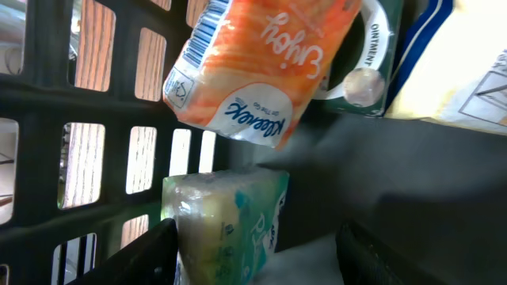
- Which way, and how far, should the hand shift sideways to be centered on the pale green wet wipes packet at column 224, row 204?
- 1.0 cm to the left.
